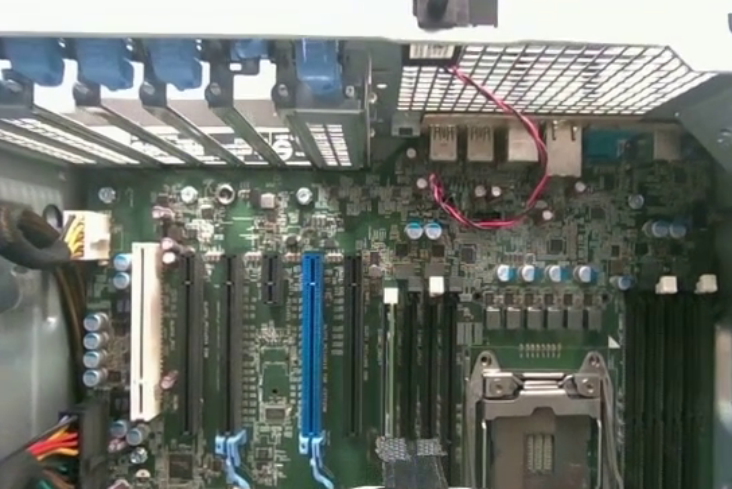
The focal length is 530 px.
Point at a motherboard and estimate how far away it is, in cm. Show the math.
Location: (294, 318)
Edges: (84, 364), (625, 321)
Size in the image = √((625 - 84)² + (364 - 321)²) = 543 px
Real size ≈ 27.7 cm
Distance from the camera = focal length · real size / size in the image = 530 · 27.7 / 543 = 27.0 cm
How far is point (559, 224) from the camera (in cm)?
27.6
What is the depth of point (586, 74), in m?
0.188
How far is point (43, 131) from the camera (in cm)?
19.3
